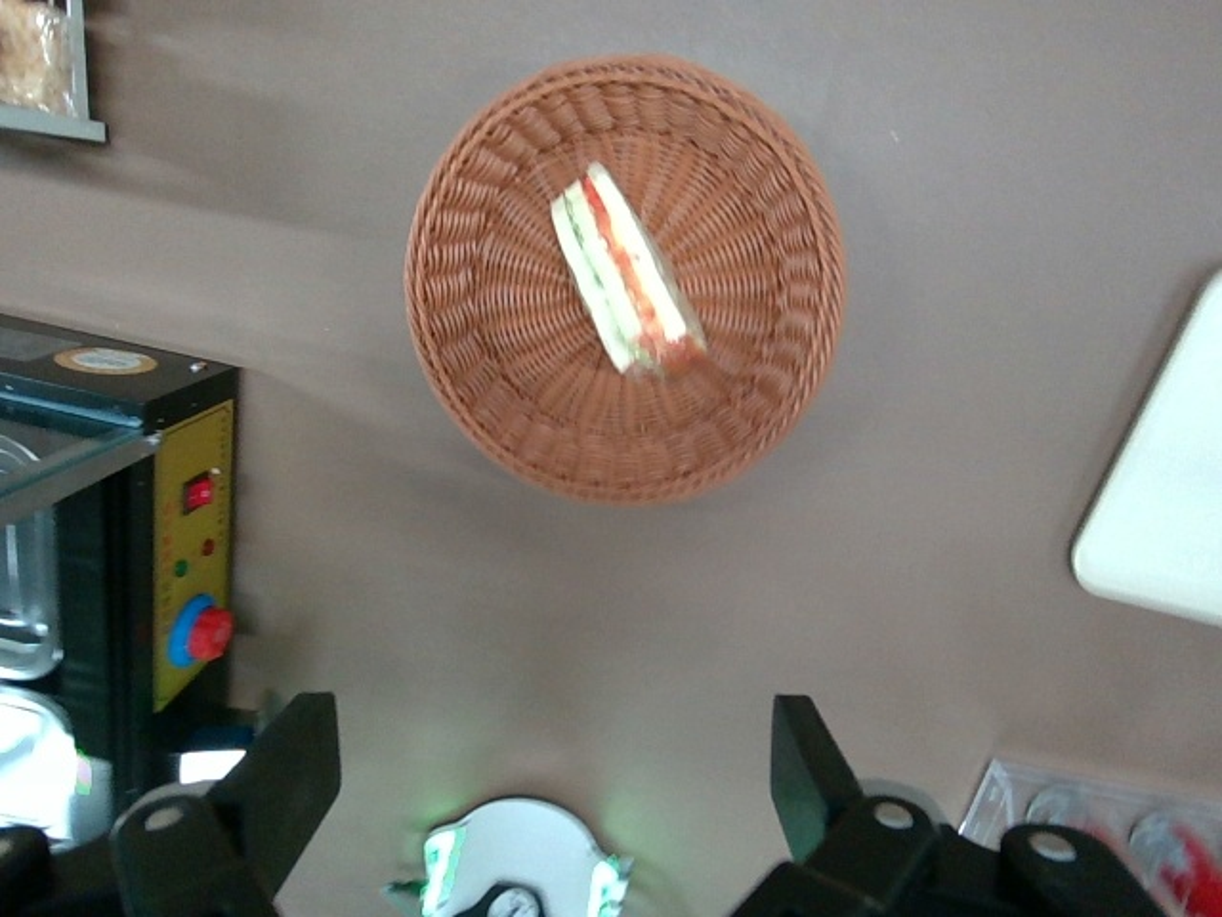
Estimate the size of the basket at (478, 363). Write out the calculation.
Actual size ≈ 29.0 cm
Edges: (600, 59), (649, 502)
Size in pixels = √((649 − 600)² + (502 − 59)²) = 446 px
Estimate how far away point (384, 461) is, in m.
0.60
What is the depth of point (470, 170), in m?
0.48
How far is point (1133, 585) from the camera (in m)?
0.59
